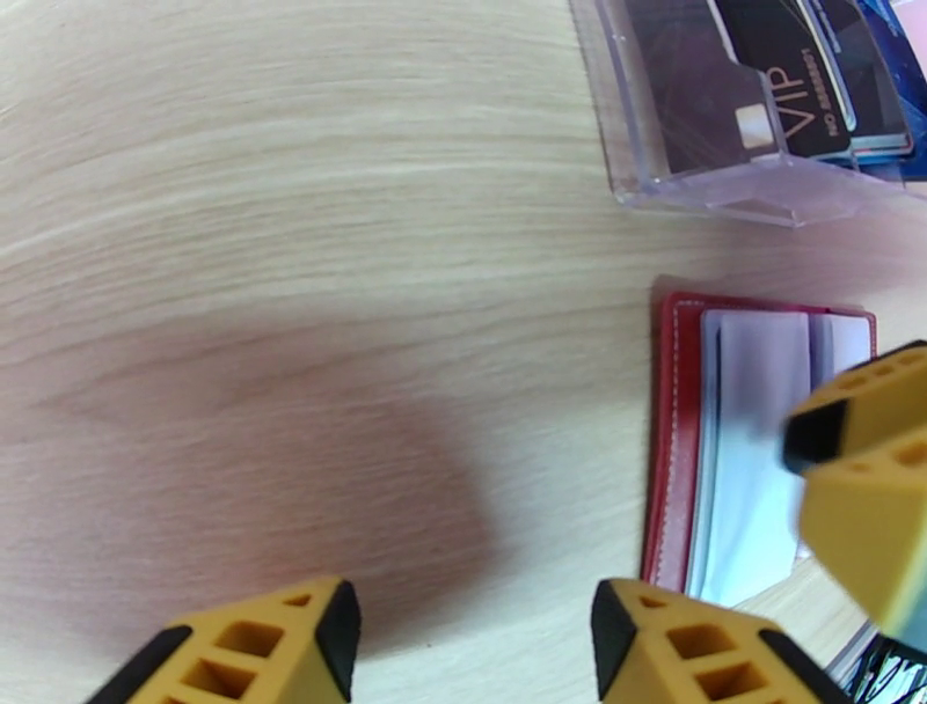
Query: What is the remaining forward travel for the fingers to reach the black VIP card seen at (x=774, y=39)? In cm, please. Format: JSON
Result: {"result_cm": 6}
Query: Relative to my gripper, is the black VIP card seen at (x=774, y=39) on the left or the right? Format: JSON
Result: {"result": "right"}
